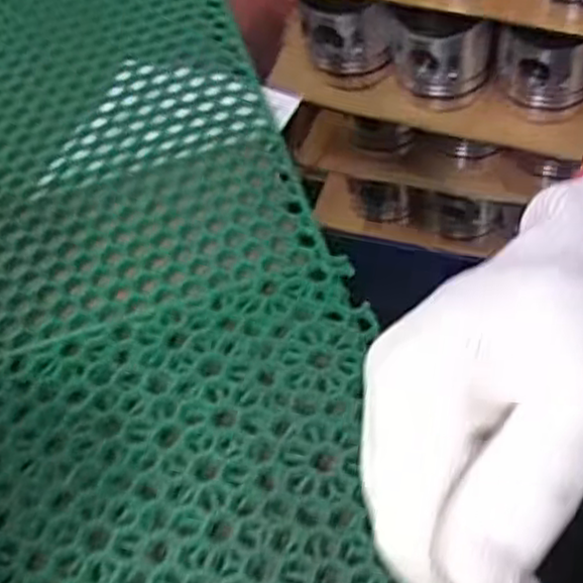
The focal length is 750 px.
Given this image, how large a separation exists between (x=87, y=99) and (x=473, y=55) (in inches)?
17.14

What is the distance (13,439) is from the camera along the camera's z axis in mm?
299

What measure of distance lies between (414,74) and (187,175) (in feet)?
1.51

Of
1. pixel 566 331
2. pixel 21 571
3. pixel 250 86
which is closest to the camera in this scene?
pixel 566 331

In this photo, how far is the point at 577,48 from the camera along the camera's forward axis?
26.34 inches

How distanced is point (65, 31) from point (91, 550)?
301 millimetres

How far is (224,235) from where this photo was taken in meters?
0.34

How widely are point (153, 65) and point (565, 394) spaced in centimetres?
32.4

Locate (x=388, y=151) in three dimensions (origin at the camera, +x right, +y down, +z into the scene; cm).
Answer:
(11.6, -16.3, 88.6)

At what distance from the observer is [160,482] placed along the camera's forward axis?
0.910ft

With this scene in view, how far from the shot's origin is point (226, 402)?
0.29 metres

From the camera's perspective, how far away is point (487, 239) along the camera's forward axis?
36.92 inches

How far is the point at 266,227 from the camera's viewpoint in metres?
0.34

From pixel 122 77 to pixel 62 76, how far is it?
0.03 meters

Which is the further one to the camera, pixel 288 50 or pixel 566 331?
pixel 288 50

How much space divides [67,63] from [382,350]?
0.30 m

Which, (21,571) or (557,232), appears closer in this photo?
(557,232)

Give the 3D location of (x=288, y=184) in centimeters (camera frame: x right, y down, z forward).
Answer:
(0.0, -5.0, 35.9)

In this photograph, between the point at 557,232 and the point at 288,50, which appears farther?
the point at 288,50

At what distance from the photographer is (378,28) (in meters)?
0.73

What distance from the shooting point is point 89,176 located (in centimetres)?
37.8

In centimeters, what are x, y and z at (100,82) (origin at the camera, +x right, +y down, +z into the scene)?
(-9.8, -10.9, 42.3)

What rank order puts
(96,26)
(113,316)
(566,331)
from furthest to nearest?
1. (96,26)
2. (113,316)
3. (566,331)
